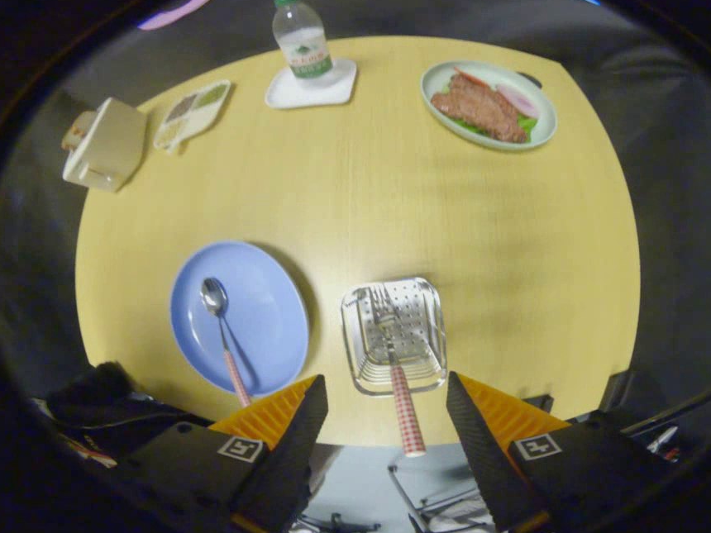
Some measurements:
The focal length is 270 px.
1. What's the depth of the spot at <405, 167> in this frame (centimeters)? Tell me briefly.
The spot at <405, 167> sits 30.2 centimeters from the camera.
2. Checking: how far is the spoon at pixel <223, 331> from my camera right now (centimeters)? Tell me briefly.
In camera coordinates, the spoon at pixel <223, 331> has a depth of 31.8 centimeters.
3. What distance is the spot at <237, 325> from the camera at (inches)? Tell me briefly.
The estimated depth of the spot at <237, 325> from the camera is 12.4 inches.
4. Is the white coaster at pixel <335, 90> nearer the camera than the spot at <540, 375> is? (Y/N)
N.
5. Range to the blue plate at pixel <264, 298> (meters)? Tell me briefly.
The range from the camera to the blue plate at pixel <264, 298> is 0.310 meters.
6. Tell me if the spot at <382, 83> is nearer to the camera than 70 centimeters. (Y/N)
Y.
